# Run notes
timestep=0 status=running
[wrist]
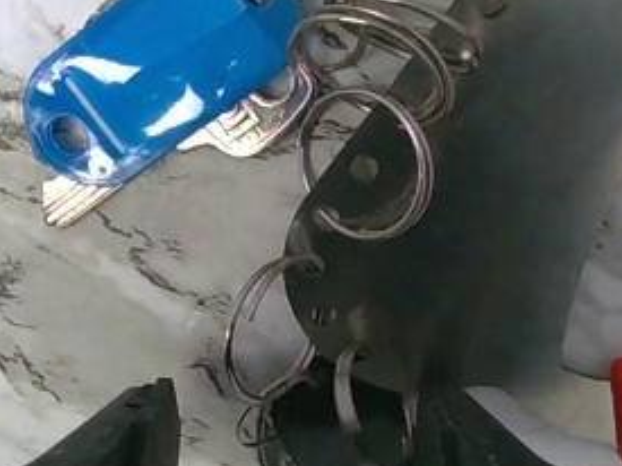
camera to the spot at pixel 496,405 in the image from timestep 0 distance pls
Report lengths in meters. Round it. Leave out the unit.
0.15
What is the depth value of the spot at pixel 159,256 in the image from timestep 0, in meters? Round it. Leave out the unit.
0.15
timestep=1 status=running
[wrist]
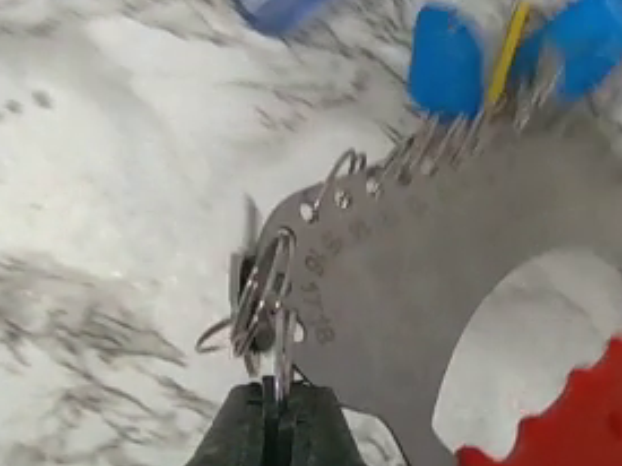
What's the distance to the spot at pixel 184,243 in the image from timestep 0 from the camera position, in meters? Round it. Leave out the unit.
0.15
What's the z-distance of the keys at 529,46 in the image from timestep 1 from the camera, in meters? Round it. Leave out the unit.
0.24
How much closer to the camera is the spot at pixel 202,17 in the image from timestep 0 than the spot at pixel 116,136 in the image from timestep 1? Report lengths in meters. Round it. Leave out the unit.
0.17
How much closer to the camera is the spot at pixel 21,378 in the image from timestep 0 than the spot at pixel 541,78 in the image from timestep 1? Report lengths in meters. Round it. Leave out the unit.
0.07
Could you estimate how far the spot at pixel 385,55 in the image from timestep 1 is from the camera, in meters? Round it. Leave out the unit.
0.27
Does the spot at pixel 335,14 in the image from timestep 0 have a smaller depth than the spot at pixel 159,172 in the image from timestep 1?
Yep.
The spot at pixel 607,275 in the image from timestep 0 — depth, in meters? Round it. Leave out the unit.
0.14
